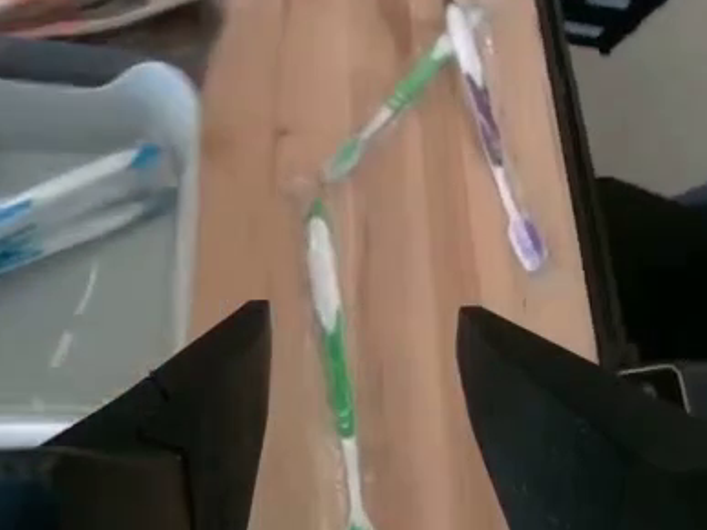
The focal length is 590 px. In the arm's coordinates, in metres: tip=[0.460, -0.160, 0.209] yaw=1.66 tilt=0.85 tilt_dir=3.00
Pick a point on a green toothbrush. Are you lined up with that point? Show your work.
Green toothbrush: at (331, 335)
Spot straight below the gripper: (233, 443)
Error right in the image: about 0.046 m
Error up in the image: about 0.051 m
Image right, in the arm's axes = (cos(yaw), sin(yaw)) = (cos(1.66), sin(1.66)) = (-0.089, 0.996)
Image up, in the arm's axes = (-sin(yaw), cos(yaw)) = (-0.996, -0.089)
Move = error right * image right + error up * image up = 0.046 * (-0.089, 0.996) + 0.051 * (-0.996, -0.089) = (-0.055, 0.041) m
New position = tip + move = (0.460, -0.160) + (-0.055, 0.041) = (0.405, -0.119) m
Length of the move = sqrt((-0.055)^2 + 0.041^2) = 0.069 m
Lined up (within 0.02 m)? 0.069 >= 0.02, so no
